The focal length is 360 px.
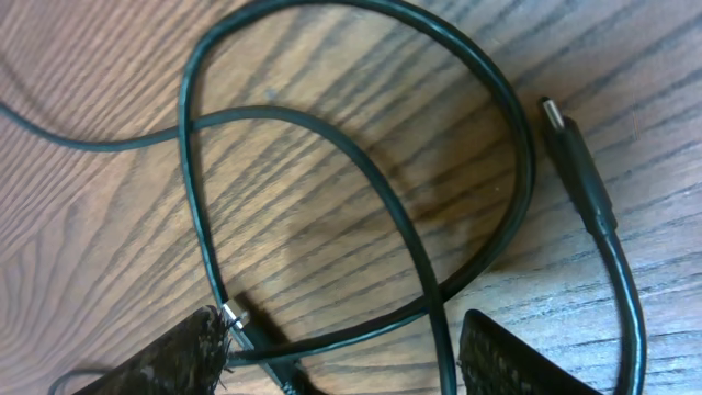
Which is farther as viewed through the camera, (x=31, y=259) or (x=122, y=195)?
(x=31, y=259)

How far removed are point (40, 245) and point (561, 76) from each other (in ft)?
0.900

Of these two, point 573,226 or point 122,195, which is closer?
point 573,226

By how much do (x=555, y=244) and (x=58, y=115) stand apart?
216 millimetres

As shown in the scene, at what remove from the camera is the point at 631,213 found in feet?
0.299

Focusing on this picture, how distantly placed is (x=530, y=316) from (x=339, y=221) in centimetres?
6.8

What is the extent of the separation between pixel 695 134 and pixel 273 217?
0.124 meters

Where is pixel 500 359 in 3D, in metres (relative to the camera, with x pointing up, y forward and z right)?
(-0.034, 0.072, 0.031)

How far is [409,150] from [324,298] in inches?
2.66

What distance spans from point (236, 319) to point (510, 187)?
12.1 cm

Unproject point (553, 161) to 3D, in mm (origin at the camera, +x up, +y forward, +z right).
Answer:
(9, 94, 54)

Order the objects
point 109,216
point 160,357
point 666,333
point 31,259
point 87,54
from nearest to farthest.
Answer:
1. point 160,357
2. point 666,333
3. point 87,54
4. point 109,216
5. point 31,259

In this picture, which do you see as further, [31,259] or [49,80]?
[31,259]

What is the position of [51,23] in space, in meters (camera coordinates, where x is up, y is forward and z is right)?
(0.075, 0.154, -0.129)

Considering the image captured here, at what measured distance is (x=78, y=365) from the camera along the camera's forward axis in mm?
236

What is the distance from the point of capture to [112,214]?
17.5cm

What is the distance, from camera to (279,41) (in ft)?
0.378

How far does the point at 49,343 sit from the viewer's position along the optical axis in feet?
0.798

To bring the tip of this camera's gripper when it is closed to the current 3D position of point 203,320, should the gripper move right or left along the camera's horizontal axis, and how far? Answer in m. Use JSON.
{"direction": "left", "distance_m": 0.033}

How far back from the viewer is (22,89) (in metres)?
0.175

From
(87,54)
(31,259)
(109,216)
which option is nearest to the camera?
(87,54)

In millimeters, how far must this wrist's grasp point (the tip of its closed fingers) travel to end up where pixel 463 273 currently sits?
39

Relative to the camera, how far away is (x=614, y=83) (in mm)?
85

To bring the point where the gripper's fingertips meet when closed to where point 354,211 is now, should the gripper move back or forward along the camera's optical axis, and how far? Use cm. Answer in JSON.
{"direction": "forward", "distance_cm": 2.7}

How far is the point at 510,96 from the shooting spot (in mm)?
90

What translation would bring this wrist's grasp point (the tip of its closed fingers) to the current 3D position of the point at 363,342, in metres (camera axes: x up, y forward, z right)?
(-0.022, 0.042, 0.006)

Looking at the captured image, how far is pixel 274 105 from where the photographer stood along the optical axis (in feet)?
0.403
